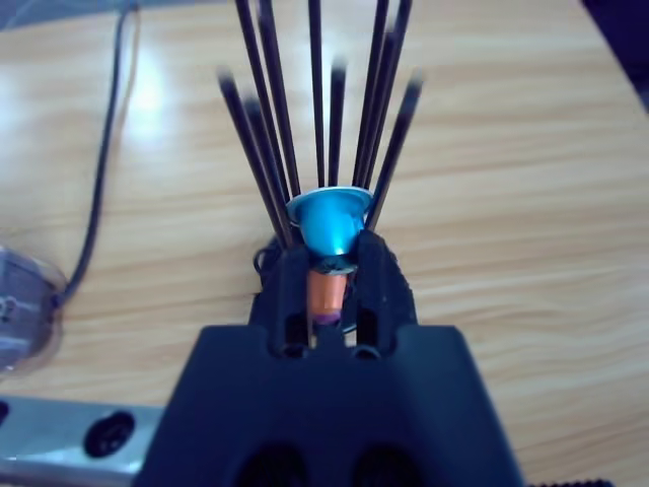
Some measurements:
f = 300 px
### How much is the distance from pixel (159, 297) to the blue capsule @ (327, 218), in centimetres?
About 21.1 centimeters

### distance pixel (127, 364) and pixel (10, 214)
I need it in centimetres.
About 18.8 centimeters

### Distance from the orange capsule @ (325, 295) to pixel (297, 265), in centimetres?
About 8.6 centimeters

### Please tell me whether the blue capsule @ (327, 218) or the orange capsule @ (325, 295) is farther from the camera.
The orange capsule

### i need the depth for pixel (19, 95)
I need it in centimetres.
About 31.1 centimeters

